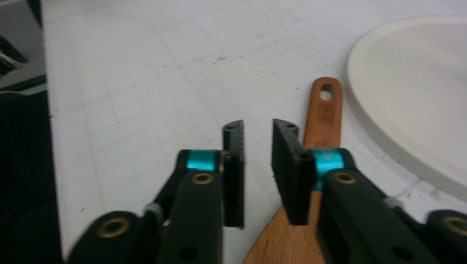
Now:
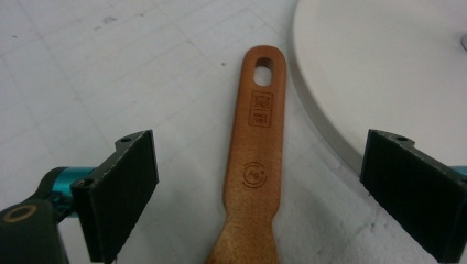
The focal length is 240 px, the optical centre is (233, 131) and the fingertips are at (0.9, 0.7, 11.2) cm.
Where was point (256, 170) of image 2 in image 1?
[323, 146]
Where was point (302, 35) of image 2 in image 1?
[354, 71]
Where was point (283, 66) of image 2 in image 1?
[340, 90]
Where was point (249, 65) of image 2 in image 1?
[316, 88]
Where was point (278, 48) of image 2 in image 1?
[336, 79]
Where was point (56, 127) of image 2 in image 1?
[190, 116]
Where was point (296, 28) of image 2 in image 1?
[350, 67]
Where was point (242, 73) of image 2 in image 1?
[312, 92]
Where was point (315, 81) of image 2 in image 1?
[364, 99]
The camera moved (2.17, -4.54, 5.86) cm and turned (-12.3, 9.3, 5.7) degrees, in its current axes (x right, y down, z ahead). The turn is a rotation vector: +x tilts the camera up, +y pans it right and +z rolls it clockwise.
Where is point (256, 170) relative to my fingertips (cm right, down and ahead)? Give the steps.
Match in image 1: (323, 146)
Lens distortion: small
With the camera's turn undone = (323, 146) rotated by (12.3, -9.3, -5.7) degrees = (280, 88)
Parallax in y = 88 - 170 = -82 px
Pixels from centre = 88 - 131 = -43 px
Depth = (focal length · move down - pixels from centre · move ahead) / parallax = (240 · (-4.54) - (-43) · 5.86) / (-82) = (-1089.6 - (-251.98)) / (-82) = -837.62 / (-82) = 10.2 cm
Right of the camera = (x - centre x) · depth / focal length = (256 - 233) · 10.2 / 240 = 1.0 cm
Down from the camera = (y - centre y) · depth / focal length = (170 - 131) · 10.2 / 240 = 1.7 cm
Offset = (right, down, depth) - fingertips = (1.0, 1.7, 10.2) - (0.9, 0.7, 11.2) = (0.1, 1.0, -1.0) cm
Between the fingers? yes
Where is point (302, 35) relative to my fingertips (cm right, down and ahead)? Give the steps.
Match in image 1: (354, 71)
Lens distortion: small
With the camera's turn undone = (354, 71) rotated by (12.3, -9.3, -5.7) degrees = (307, 8)
Parallax in y = 8 - 35 = -27 px
Pixels from centre = 8 - 131 = -123 px
Depth = (focal length · move down - pixels from centre · move ahead) / parallax = (240 · (-4.54) - (-123) · 5.86) / (-27) = (-1089.6 - (-720.78)) / (-27) = -368.82 / (-27) = 13.7 cm
Right of the camera = (x - centre x) · depth / focal length = (302 - 233) · 13.7 / 240 = 3.9 cm
Down from the camera = (y - centre y) · depth / focal length = (35 - 131) · 13.7 / 240 = -5.5 cm
Offset = (right, down, depth) - fingertips = (3.9, -5.5, 13.7) - (0.9, 0.7, 11.2) = (3.0, -6.2, 2.5) cm
Between the fingers? no
